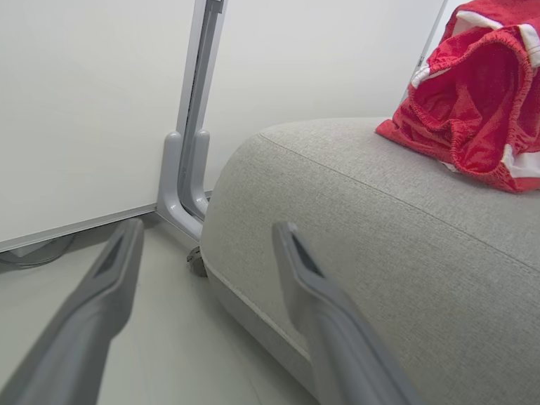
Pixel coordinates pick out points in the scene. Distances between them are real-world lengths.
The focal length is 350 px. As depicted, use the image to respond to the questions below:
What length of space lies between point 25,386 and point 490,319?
1.105 ft

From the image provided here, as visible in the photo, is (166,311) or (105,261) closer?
(105,261)

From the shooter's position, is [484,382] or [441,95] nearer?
[484,382]

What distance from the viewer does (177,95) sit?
63.6cm

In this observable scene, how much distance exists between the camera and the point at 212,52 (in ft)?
2.138

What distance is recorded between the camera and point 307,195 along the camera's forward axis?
15.74 inches

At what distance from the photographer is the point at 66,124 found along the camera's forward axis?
1.611 feet

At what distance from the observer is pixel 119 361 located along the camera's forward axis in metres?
0.466

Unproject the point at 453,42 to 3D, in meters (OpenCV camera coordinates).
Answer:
(0.207, -0.183, 0.418)

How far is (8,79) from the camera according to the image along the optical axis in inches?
15.84

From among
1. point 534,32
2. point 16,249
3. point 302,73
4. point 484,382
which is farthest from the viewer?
point 302,73

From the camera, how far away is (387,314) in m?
0.350

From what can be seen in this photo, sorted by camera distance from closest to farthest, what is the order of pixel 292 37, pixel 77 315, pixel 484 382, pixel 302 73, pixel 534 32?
pixel 77 315, pixel 484 382, pixel 534 32, pixel 292 37, pixel 302 73

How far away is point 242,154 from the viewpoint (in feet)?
1.567

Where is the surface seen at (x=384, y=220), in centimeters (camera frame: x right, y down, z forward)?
(11.1, 1.7, 35.5)

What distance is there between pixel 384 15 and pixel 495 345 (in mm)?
1025

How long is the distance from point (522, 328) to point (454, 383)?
7.6 cm

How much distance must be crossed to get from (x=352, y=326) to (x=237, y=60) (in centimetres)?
72.5

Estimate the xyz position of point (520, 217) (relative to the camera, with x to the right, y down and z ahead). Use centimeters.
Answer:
(22.5, 1.3, 33.8)

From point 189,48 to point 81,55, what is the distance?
0.666 feet

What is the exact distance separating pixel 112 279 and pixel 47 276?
608mm

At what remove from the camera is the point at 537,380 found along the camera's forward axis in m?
0.281

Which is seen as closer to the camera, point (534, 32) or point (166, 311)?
point (534, 32)
